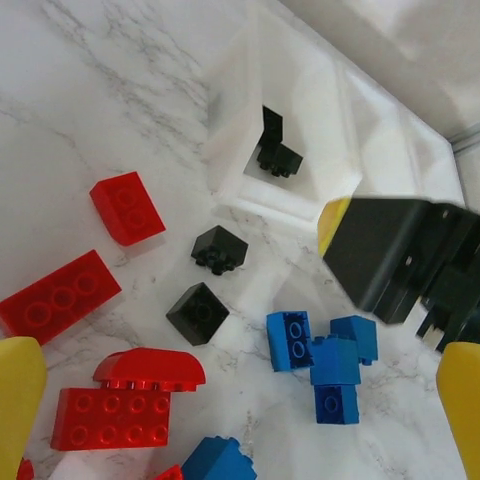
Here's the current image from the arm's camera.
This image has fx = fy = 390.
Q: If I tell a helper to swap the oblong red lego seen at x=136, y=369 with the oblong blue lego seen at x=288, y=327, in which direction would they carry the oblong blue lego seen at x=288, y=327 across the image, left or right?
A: left
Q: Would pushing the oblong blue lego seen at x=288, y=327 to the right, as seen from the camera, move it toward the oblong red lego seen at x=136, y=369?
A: no
